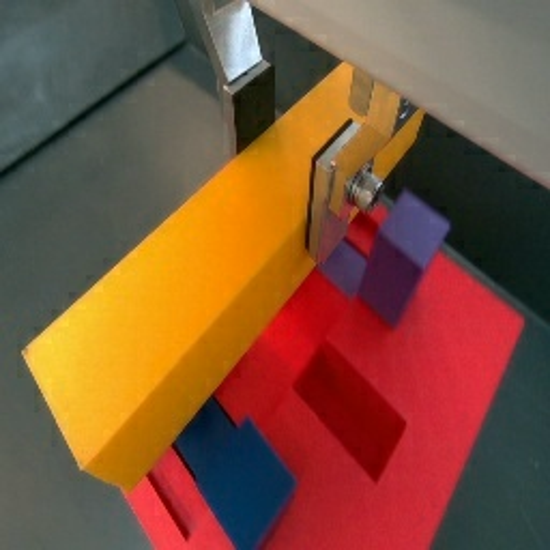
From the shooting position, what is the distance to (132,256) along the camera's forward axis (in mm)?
114

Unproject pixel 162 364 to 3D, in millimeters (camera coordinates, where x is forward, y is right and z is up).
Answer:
(99, -32, -20)

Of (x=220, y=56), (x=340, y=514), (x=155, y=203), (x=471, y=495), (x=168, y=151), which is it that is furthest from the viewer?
(x=168, y=151)

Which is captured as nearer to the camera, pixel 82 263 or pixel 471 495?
pixel 471 495

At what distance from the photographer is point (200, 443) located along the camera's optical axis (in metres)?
0.202

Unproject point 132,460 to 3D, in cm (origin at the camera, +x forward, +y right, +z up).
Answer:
(10.5, -4.3, -4.4)

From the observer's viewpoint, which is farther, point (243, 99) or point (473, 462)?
point (473, 462)

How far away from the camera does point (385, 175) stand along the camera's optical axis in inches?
7.32

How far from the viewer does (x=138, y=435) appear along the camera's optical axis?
0.330ft

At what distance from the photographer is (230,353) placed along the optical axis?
125mm

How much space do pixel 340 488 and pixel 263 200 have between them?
0.130m

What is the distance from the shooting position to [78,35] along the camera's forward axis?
38.6 cm

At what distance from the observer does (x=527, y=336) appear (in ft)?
0.913

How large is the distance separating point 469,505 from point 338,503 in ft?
0.376

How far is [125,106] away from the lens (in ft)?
1.328

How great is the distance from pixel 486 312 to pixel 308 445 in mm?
141

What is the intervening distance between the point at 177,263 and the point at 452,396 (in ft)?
0.586

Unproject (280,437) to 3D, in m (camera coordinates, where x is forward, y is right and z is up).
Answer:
(0.195, 0.007, -0.071)

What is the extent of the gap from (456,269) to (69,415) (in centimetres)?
24.4

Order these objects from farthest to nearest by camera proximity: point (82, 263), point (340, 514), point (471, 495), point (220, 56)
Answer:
point (82, 263), point (471, 495), point (340, 514), point (220, 56)

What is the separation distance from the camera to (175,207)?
339 millimetres

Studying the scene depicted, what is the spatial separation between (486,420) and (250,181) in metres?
0.237
